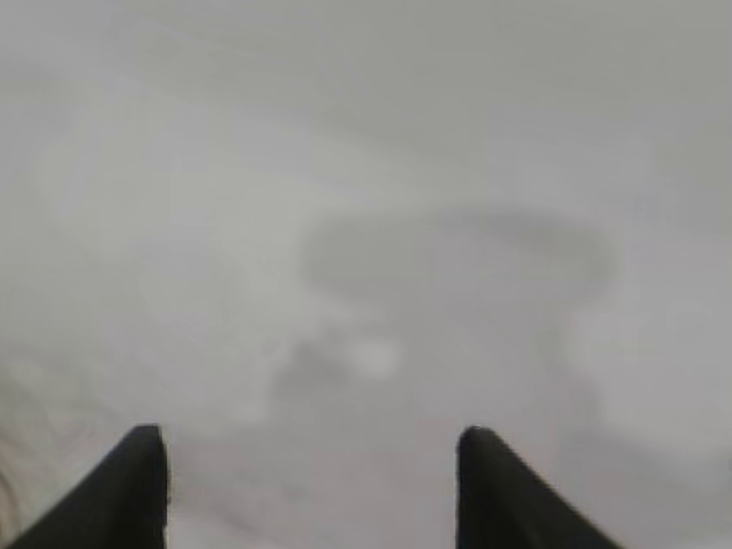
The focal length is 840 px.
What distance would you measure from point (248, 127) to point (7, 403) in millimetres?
125

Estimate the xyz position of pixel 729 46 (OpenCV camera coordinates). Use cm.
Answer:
(11.4, -7.2, 27.5)

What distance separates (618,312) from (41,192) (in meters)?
0.199

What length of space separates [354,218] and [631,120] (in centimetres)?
9.3

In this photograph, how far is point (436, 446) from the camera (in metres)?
0.267

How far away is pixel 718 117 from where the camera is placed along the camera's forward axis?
27.3 cm

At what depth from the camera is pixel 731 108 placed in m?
0.273

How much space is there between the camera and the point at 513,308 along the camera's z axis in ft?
0.893

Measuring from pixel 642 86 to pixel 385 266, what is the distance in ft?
0.328

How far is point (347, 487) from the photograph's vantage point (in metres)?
0.264

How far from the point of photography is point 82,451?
0.271 metres

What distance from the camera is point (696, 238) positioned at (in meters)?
0.269

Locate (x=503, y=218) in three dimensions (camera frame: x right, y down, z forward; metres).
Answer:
(0.044, -0.018, 0.275)

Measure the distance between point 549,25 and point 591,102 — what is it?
0.029 meters

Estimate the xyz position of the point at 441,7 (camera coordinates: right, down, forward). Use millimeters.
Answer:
(25, -90, 285)

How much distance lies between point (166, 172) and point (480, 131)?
0.108 metres

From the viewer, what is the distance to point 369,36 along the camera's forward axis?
0.940 feet

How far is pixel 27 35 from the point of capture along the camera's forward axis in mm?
299
